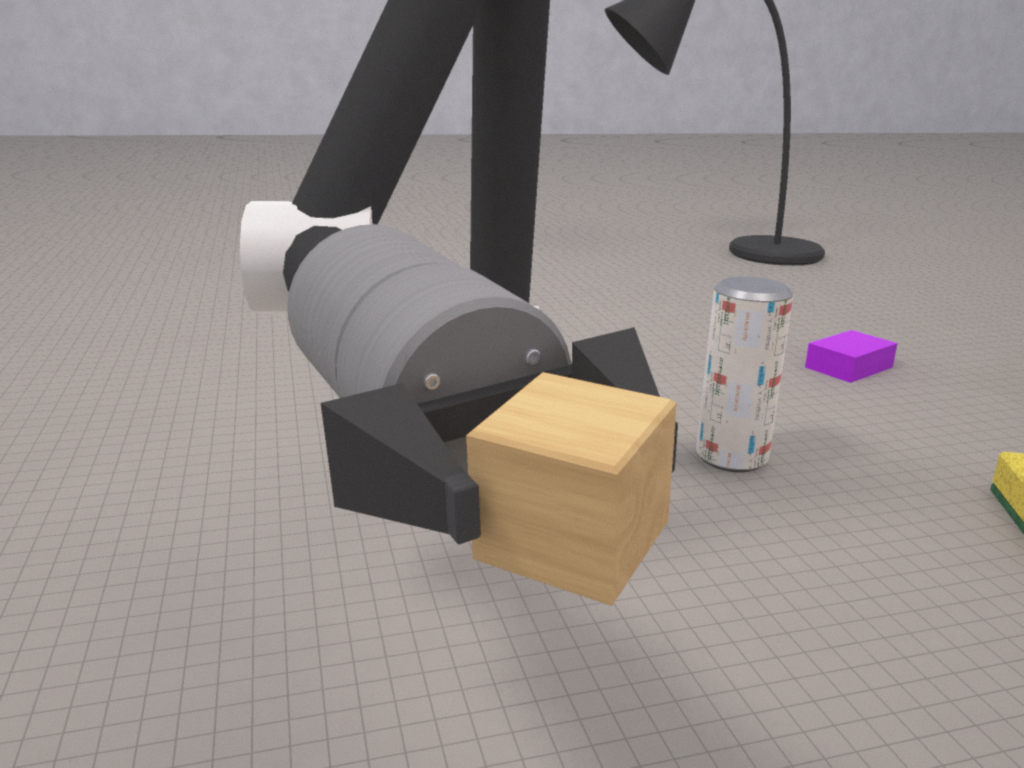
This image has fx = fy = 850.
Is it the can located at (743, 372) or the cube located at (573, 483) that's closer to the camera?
the cube
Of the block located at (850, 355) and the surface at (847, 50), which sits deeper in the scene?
the surface at (847, 50)
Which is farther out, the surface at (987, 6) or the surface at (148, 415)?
the surface at (987, 6)
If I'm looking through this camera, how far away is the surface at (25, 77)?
100.3 inches
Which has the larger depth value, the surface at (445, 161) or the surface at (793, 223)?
the surface at (445, 161)
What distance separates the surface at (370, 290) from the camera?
10.9 inches
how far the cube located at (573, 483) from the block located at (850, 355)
26.0 inches
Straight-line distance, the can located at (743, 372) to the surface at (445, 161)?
70.5 inches
